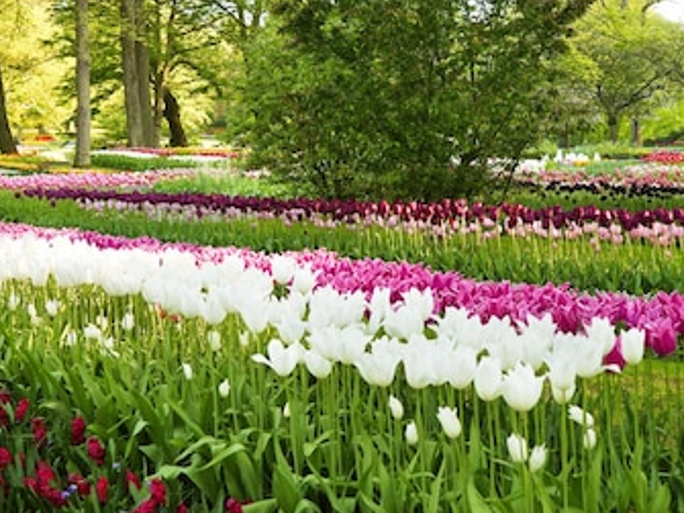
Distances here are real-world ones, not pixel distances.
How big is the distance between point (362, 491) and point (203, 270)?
1.96 m

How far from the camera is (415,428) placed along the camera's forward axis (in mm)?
2816

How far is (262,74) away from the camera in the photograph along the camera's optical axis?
15049mm

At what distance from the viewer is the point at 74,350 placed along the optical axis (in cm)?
411

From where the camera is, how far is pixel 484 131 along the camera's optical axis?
1120 centimetres

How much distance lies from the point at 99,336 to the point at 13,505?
0.80 meters

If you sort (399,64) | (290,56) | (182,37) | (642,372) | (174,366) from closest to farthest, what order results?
(174,366) < (642,372) < (399,64) < (290,56) < (182,37)

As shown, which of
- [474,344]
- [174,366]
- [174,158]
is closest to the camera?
[474,344]

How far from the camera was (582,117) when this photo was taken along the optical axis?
11.7 m

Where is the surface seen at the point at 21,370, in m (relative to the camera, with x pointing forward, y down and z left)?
(4.28, 0.55, 1.57)

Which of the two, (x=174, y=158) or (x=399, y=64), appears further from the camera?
(x=174, y=158)

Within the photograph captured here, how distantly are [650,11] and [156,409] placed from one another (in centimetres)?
5234

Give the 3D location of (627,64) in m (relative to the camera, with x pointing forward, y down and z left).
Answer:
(39.94, -9.04, -13.47)

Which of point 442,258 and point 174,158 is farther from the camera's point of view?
point 174,158

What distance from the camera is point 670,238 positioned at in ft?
23.4

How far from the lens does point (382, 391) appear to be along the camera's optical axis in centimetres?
362

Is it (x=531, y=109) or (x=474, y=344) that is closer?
(x=474, y=344)

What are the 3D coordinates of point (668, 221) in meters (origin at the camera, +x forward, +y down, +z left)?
(8.25, -0.34, -3.13)

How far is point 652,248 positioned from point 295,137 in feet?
18.7

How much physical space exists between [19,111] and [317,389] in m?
49.2

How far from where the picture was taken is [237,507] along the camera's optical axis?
8.99 ft

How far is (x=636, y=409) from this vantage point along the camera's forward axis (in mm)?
3382

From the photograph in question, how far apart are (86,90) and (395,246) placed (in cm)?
2120
